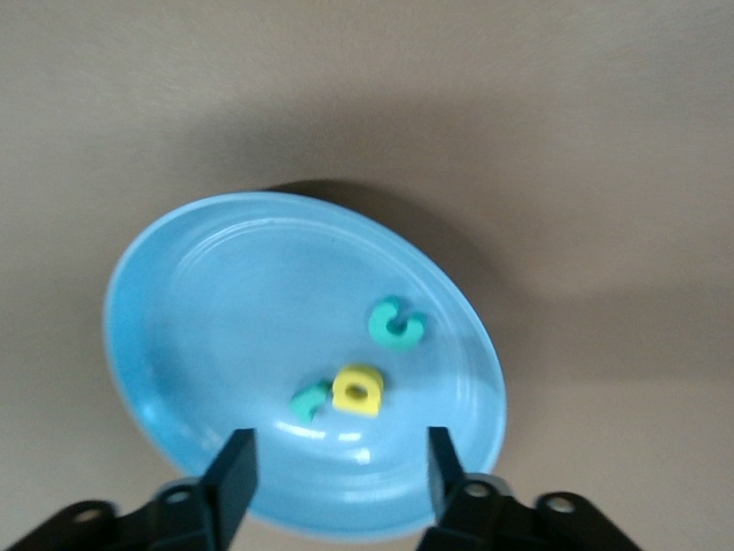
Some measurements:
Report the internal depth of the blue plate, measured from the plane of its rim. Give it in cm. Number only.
2.2
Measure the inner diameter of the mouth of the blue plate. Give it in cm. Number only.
18.7
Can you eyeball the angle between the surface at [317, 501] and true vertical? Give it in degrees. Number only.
61
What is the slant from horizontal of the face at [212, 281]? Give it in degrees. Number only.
7
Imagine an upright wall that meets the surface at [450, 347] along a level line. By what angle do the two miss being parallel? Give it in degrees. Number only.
75
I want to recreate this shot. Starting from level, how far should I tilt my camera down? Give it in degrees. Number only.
62
